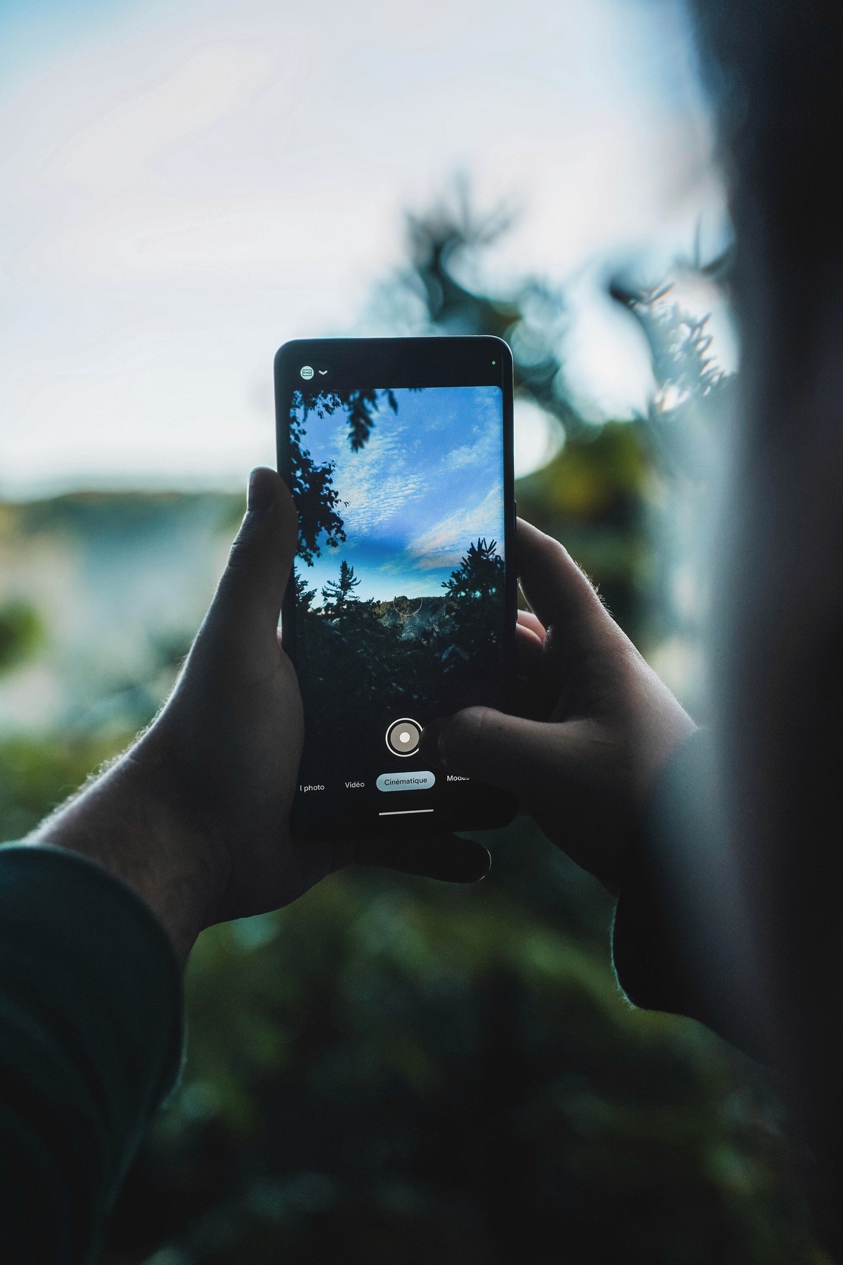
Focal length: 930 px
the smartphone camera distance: 28.9 cm
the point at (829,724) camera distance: 15.3 cm
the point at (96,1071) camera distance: 17.9 cm
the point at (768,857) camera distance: 16.5 cm
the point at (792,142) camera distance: 13.6 cm
